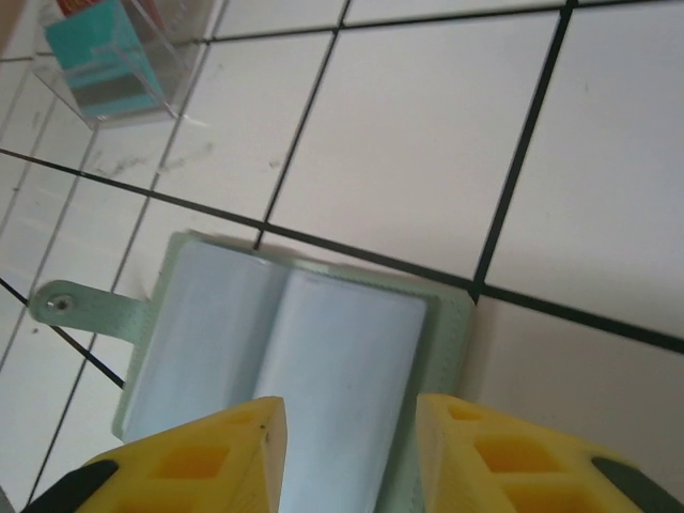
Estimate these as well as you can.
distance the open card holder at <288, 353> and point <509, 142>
approx. 10.7 centimetres
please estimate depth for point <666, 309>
approx. 10.7 centimetres
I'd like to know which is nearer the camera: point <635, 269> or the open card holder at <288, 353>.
point <635, 269>
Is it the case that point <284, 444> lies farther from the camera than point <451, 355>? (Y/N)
N
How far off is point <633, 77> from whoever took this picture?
approx. 12.5 centimetres
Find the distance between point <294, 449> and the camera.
approx. 14.4 centimetres
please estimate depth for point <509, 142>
approx. 14.0 centimetres
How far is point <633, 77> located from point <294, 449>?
approx. 15.9 centimetres
